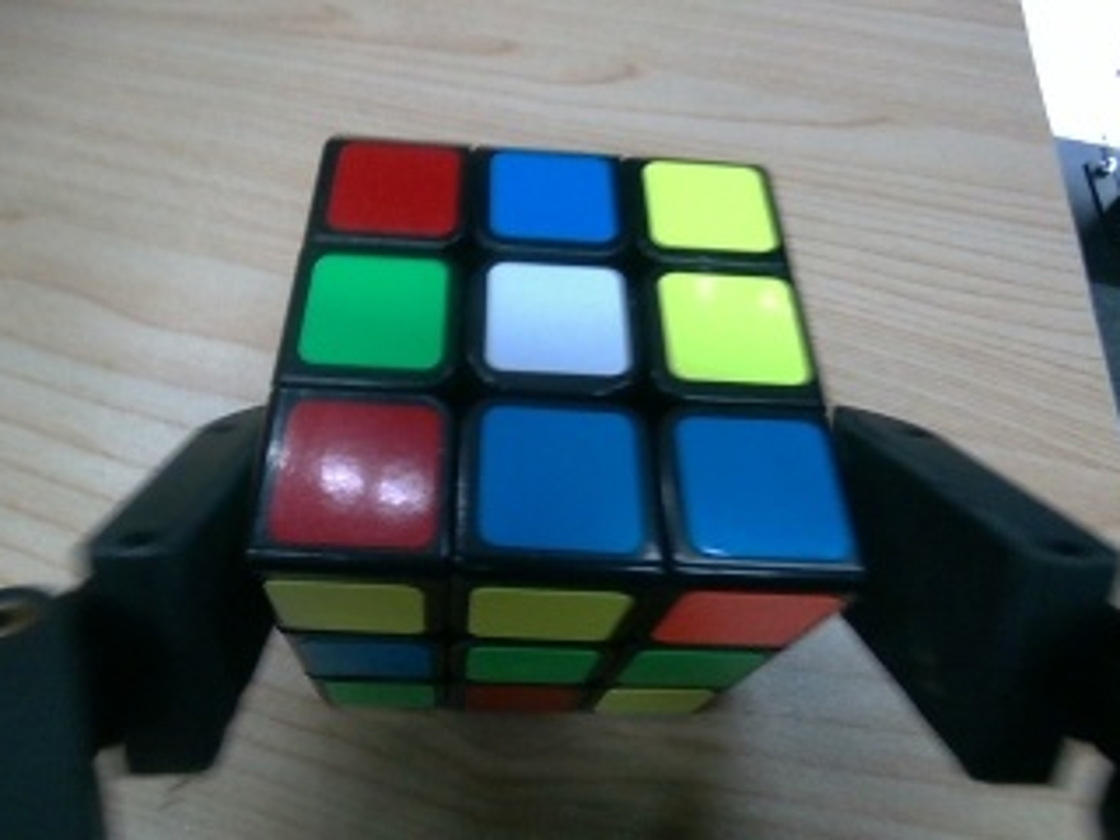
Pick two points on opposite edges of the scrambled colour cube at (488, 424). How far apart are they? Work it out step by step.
Physical size: about 5.2 cm
Edges: (271, 418), (827, 435)
Size in pixels = sqrt((827 - 271)^2 + (435 - 418)^2) = 556 px
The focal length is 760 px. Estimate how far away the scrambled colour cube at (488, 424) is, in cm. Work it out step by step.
Depth = focal length * physical size / size in pixels = 760 * 5.2 / 556 = 7.1 cm
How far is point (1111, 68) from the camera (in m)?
1.309
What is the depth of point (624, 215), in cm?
8.3
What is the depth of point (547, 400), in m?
0.071
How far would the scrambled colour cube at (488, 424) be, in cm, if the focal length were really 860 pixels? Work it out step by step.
Depth = focal length * physical size / size in pixels = 860 * 5.2 / 556 = 8.0 cm
